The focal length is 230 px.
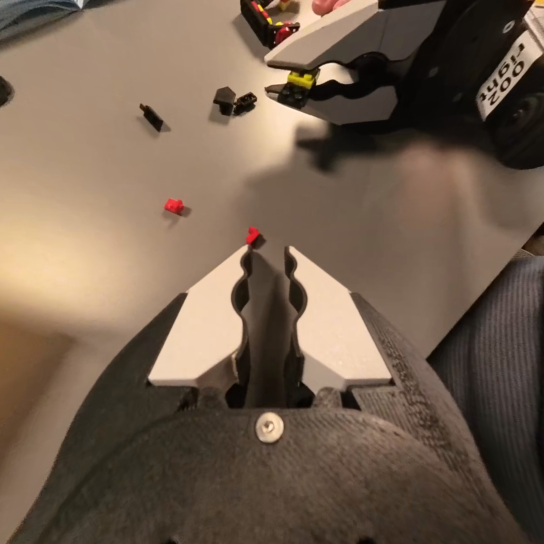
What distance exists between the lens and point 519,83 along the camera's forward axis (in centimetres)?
14.2

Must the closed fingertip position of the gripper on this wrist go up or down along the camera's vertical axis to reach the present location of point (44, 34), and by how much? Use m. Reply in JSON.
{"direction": "up", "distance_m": 0.171}

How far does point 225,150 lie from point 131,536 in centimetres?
19.8

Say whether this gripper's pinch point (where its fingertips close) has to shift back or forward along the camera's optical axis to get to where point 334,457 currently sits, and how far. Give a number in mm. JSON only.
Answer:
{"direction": "back", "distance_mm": 106}

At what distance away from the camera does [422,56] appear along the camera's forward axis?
0.15 m

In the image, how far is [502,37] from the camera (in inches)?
5.79

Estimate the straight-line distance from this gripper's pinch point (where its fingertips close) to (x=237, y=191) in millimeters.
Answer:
54

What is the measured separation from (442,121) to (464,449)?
296mm

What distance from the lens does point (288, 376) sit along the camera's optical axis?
139 millimetres

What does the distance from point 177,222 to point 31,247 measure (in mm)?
82

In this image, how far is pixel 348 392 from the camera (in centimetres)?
6.3

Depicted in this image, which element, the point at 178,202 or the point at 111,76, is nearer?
the point at 178,202

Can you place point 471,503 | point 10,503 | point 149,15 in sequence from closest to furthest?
point 471,503 < point 10,503 < point 149,15

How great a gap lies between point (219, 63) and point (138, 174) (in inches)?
5.27

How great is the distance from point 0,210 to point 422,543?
0.745ft

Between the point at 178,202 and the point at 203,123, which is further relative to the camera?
the point at 203,123

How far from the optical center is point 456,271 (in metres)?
0.18

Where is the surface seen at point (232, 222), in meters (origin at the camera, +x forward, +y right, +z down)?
(0.162, -0.028, -0.035)

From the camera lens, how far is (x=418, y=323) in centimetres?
16.4

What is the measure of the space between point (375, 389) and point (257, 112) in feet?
0.71

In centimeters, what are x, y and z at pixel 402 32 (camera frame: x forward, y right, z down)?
(13.4, 7.7, -14.1)

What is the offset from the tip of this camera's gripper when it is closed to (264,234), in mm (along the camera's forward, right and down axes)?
(11, -6, -12)

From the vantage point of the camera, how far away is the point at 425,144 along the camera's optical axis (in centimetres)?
22.0

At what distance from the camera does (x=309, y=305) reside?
0.294 ft

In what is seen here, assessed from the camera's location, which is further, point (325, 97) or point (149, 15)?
point (149, 15)

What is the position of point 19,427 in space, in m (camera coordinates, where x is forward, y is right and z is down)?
(0.111, -0.123, 0.076)

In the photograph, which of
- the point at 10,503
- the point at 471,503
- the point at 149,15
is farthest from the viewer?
the point at 149,15
